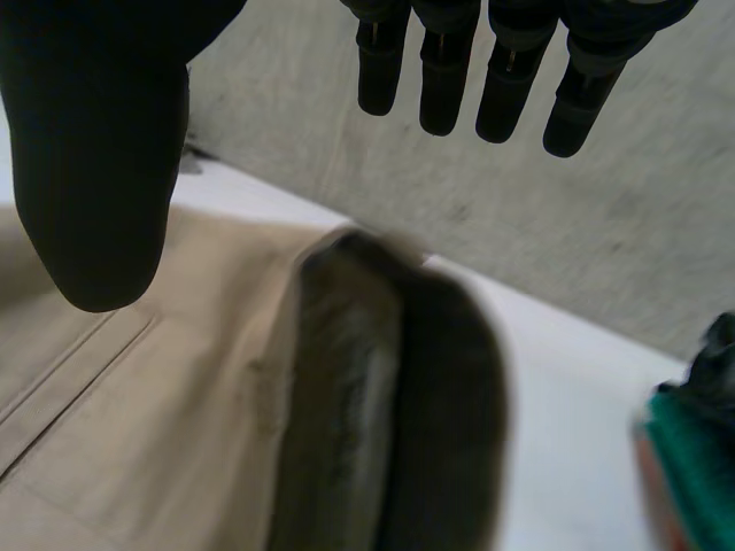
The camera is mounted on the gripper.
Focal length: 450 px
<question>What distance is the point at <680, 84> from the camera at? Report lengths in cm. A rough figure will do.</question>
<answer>50 cm.</answer>
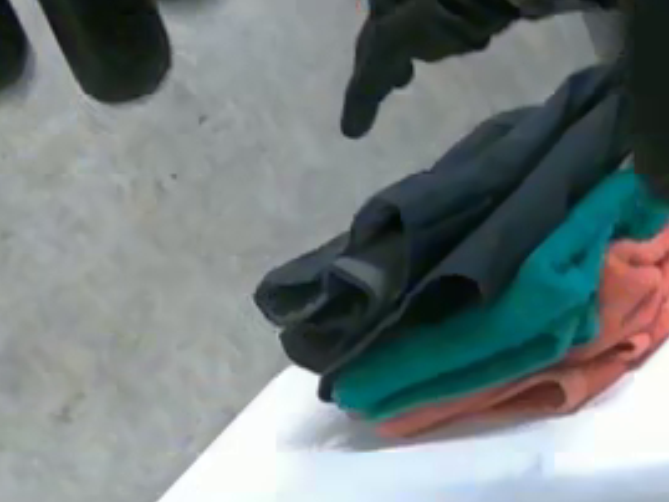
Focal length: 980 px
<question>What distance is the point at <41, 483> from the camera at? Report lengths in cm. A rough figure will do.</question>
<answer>76 cm.</answer>
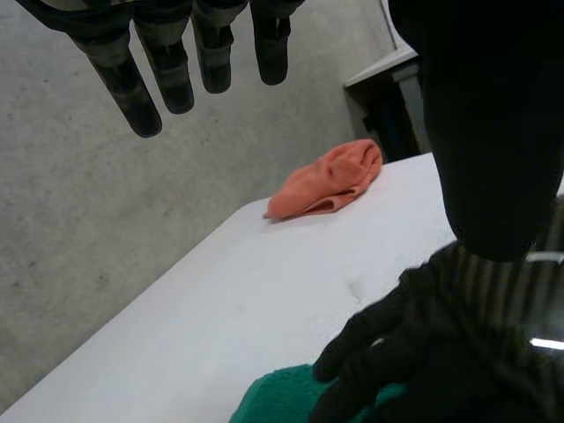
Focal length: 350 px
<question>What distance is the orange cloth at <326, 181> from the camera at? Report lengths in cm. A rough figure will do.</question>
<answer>63 cm.</answer>
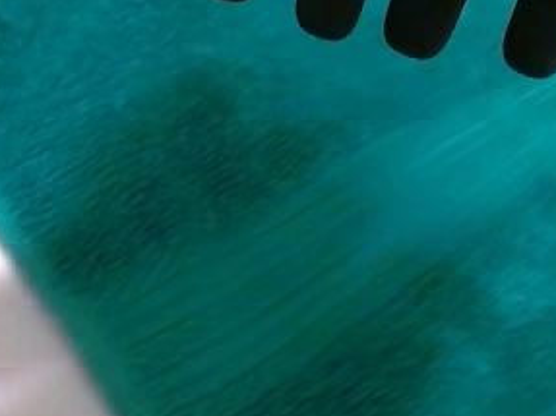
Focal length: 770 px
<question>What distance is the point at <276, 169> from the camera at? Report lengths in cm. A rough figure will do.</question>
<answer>21 cm.</answer>
